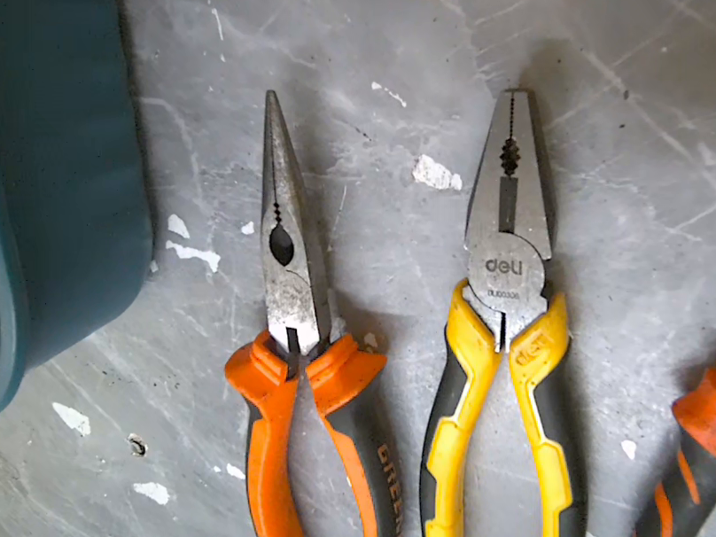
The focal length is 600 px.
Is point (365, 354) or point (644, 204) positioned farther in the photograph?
point (365, 354)

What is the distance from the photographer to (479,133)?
0.539 feet

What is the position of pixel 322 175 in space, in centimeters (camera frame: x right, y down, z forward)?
(-1.0, -2.8, 19.1)

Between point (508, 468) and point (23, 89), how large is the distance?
0.577 ft

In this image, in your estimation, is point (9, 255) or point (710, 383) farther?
point (9, 255)

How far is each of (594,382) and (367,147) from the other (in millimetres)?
94

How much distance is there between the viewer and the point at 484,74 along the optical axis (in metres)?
0.159

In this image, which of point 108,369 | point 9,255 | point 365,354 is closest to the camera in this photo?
point 9,255

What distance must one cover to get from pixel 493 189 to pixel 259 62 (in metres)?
0.086

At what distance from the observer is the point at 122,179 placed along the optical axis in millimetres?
207

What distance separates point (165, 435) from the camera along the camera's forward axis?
0.861ft

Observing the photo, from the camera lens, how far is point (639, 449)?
17.1 cm

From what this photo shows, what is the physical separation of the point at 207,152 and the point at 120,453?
5.59 inches

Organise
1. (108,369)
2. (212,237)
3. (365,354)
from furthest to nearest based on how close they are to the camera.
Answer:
(108,369) > (212,237) > (365,354)

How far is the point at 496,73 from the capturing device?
0.516ft

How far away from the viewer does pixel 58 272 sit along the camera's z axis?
18.5cm

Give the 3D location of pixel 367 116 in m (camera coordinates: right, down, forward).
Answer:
(0.004, -0.043, 0.178)

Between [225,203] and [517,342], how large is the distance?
0.110 meters

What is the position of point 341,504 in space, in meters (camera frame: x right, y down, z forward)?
(-0.004, 0.083, 0.231)

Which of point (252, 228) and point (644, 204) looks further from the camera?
point (252, 228)

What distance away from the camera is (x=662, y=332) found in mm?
158

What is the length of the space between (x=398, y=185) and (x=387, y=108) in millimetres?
22

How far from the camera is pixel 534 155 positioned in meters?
0.144
